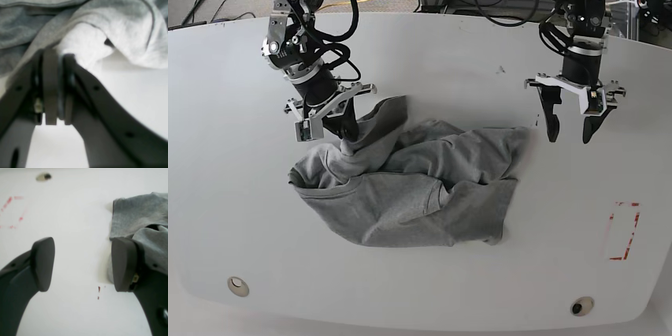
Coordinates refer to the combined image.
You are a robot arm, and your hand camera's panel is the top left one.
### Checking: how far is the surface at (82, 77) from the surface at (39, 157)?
5.7in

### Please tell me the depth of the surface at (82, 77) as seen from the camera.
3.6in

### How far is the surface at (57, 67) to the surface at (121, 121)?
1.8in

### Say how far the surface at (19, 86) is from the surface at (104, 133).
1.8in

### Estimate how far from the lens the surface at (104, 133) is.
2.6in

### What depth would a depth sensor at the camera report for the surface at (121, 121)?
2.6in

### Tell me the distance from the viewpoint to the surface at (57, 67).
3.7in

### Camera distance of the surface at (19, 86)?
3.3in

